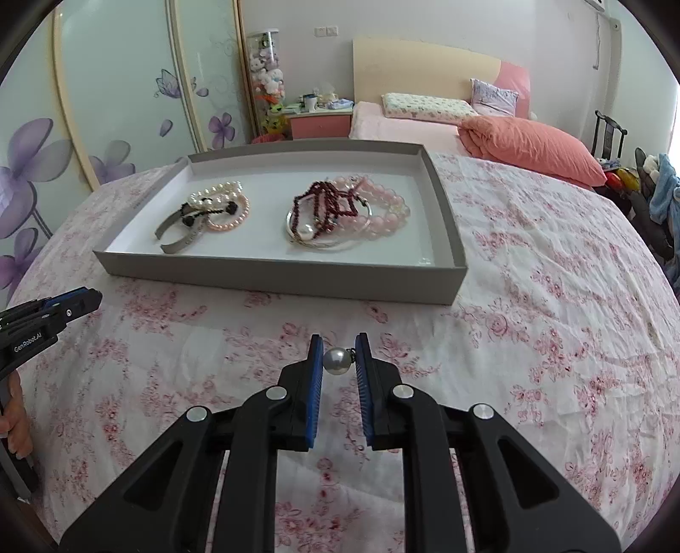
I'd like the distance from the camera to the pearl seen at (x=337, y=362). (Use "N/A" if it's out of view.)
11.4 centimetres.
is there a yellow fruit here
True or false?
False.
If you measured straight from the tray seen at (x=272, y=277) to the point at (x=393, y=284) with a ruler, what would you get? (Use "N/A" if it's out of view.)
7.4 centimetres.
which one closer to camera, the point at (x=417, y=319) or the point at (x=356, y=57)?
The point at (x=417, y=319).
